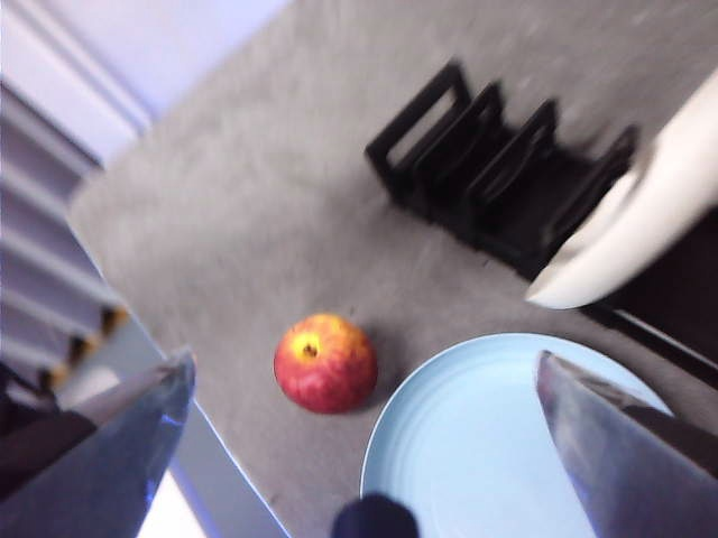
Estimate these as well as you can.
side offset from the gripper to the blue plate at (462, 448): Right: 6.5 centimetres.
the apple at (325, 358) distance along gripper axis: 19.7 centimetres.
the apple at (325, 358) left-right relation to gripper: Left.
the blue plate at (462, 448) ahead of fingertips along the approach axis: 16.2 centimetres.
